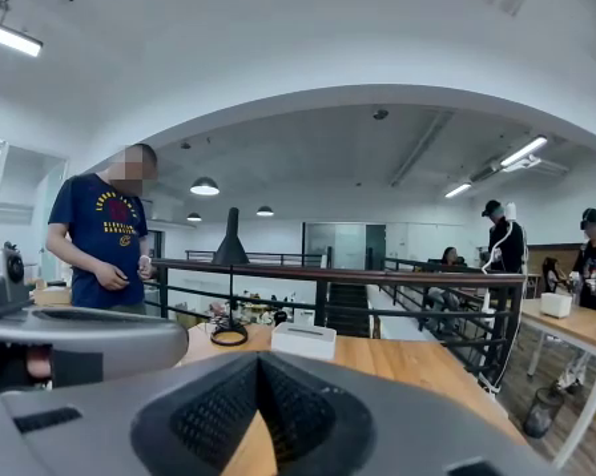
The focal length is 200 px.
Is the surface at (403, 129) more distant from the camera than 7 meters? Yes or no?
no
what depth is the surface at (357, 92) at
1.17 meters.
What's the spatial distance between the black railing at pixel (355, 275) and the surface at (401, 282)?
Estimated: 0.26 meters.
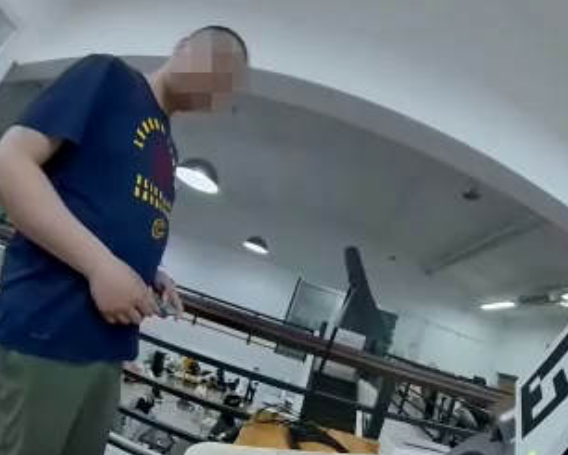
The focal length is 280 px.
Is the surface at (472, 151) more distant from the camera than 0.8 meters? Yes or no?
yes
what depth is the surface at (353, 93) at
1.39 meters.
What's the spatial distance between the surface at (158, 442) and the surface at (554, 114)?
Estimated: 5.49 meters.
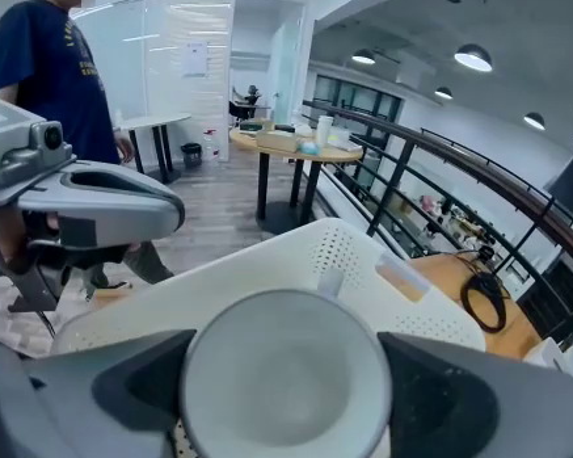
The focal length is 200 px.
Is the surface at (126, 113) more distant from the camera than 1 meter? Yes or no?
yes
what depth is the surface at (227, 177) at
2.36 meters.
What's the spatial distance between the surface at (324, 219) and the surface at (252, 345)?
Estimated: 0.21 meters.
